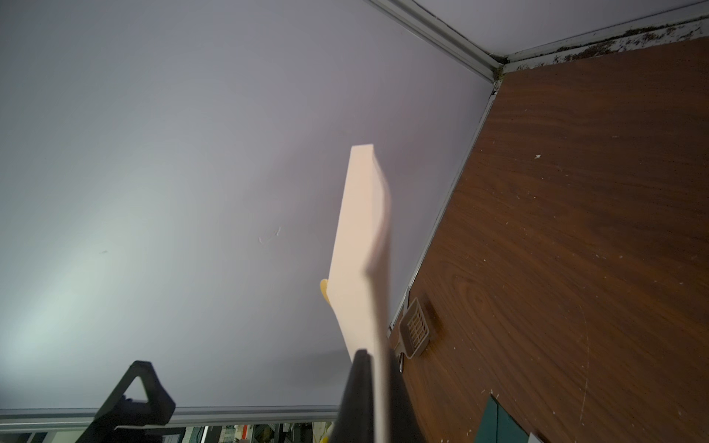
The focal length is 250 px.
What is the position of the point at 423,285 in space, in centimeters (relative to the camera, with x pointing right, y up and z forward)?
(15.2, -14.7, 61.2)

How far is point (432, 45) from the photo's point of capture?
1.647 feet

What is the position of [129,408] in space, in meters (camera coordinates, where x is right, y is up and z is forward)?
(-0.242, -0.181, 0.257)

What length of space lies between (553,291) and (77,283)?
824mm

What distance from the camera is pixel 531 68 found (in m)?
0.498

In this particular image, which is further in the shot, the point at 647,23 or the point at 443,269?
the point at 443,269

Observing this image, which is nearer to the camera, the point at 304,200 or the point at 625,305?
the point at 625,305

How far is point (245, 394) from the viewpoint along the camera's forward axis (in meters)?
0.669

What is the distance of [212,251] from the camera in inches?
21.10

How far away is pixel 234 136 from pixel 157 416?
1.351 ft

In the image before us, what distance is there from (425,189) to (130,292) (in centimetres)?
67.0

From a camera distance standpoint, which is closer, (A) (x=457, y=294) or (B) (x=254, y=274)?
(A) (x=457, y=294)

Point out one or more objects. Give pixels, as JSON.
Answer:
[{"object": "envelope", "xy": [361, 237]}]

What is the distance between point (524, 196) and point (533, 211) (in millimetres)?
34

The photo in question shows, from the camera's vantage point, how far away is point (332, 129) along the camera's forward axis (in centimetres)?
51.6

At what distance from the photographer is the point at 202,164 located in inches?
18.89

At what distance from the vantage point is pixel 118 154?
43.6 cm

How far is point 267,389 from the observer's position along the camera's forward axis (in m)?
0.681
